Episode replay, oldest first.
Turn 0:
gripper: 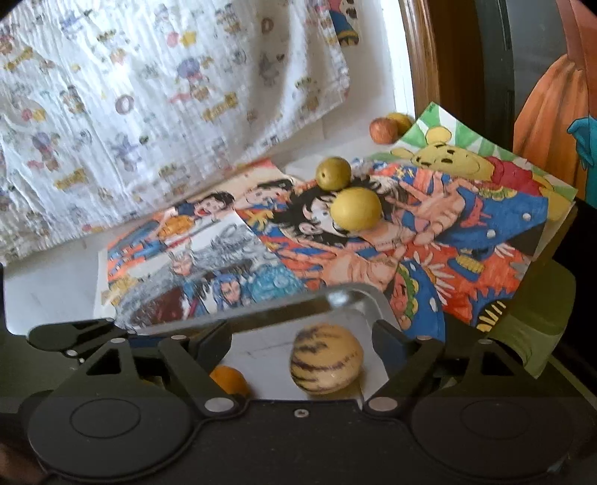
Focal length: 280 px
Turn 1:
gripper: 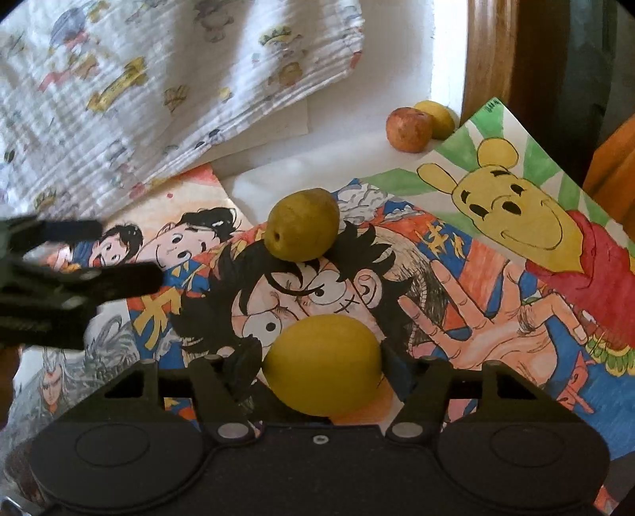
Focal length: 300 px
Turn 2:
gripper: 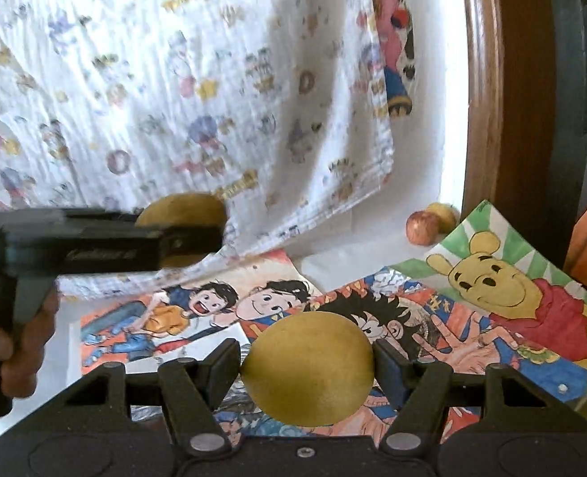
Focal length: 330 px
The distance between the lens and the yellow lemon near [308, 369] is 4.6 in.
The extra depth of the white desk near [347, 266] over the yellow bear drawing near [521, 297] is 5.6 in.
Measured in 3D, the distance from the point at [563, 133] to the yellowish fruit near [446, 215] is 13.8 in.
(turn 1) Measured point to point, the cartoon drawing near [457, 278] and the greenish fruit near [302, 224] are 4.7 in apart.
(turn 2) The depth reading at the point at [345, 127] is 19.8 in.
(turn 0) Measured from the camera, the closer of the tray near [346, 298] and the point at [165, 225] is the tray near [346, 298].
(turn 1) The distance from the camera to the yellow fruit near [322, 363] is 4.9 in.
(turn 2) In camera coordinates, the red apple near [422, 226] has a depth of 23.0 in.
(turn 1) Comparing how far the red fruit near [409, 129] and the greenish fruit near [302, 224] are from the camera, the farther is the red fruit.
